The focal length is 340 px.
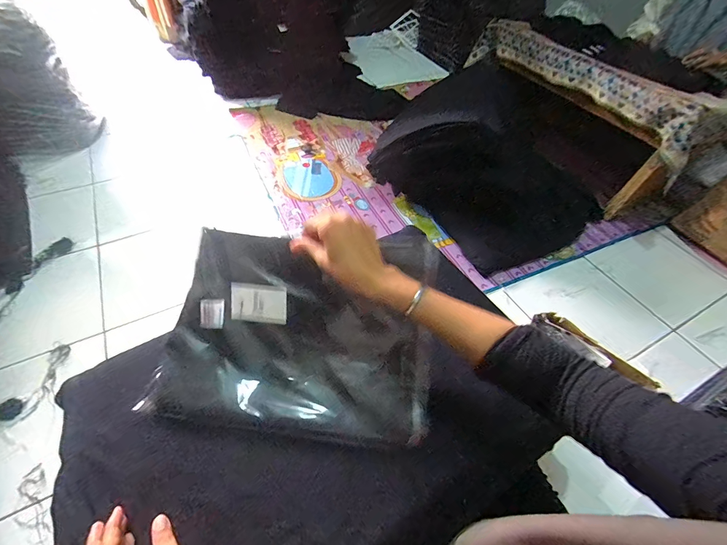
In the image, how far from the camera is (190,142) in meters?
1.314

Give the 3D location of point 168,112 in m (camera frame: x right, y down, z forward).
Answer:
(-0.834, -0.684, 1.473)

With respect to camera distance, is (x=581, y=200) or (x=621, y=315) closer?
(x=621, y=315)

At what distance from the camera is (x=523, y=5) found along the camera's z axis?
1.007 m

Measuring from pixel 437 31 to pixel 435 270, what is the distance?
1.598 metres

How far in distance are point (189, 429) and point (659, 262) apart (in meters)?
1.158

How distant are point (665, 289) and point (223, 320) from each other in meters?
1.123

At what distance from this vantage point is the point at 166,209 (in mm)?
1060

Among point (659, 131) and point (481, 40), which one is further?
point (481, 40)

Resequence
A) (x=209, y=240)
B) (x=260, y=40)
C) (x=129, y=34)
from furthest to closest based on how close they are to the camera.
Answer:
(x=129, y=34) > (x=260, y=40) > (x=209, y=240)

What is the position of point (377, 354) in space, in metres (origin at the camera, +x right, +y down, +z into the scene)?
(0.018, 0.109, 0.459)

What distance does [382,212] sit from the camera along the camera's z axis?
1.076 metres

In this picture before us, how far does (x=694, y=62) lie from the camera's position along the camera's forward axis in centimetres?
94.5

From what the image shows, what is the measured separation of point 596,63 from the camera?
90.2 centimetres

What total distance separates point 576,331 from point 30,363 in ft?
3.786

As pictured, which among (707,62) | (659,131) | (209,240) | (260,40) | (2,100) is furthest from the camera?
(260,40)

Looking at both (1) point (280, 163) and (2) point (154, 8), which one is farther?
(2) point (154, 8)

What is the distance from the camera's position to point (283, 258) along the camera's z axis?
46.2 cm

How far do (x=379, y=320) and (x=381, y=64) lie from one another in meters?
2.004

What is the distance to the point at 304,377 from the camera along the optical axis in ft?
1.492

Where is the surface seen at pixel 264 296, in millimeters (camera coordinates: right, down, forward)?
(-134, 32, 468)

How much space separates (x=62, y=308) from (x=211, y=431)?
26.26 inches

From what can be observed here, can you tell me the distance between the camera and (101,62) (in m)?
1.850
